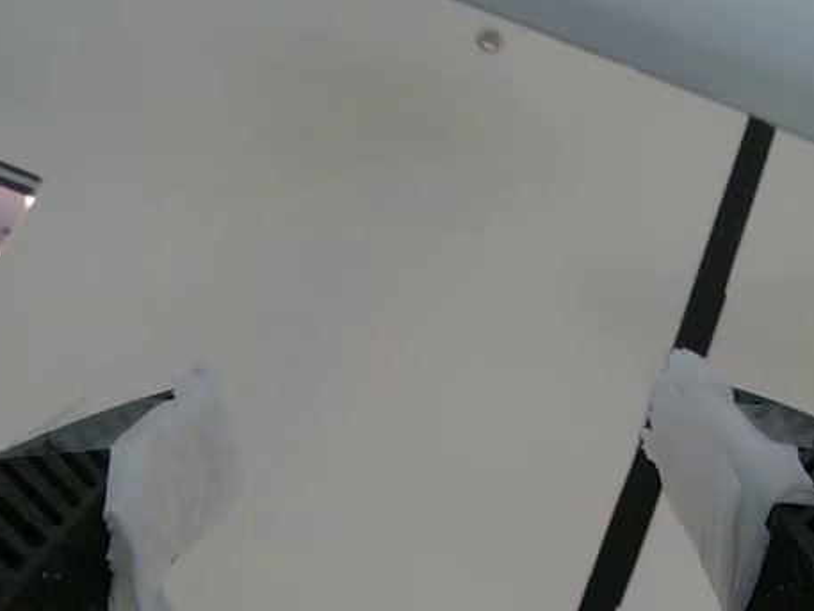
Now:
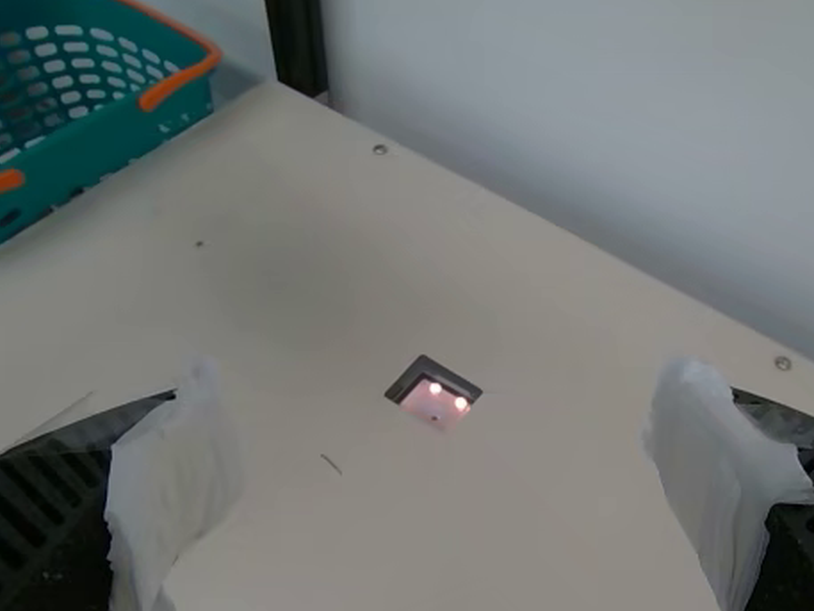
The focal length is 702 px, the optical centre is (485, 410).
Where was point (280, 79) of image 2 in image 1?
out of view
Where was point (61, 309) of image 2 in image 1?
out of view
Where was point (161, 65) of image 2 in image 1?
out of view
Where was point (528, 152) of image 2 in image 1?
out of view
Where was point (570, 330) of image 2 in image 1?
[165, 56]
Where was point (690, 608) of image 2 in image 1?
[359, 431]
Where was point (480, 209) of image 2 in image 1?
out of view
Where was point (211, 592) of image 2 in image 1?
out of view
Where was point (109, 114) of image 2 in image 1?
out of view
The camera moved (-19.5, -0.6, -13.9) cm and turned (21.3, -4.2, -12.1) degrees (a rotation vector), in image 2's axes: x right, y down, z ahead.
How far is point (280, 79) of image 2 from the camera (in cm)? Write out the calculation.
In image 1: out of view, so can't triangulate
Estimated depth ~ 75.5 cm
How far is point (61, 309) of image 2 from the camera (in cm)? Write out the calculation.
In image 1: out of view, so can't triangulate
Estimated depth ~ 56.9 cm
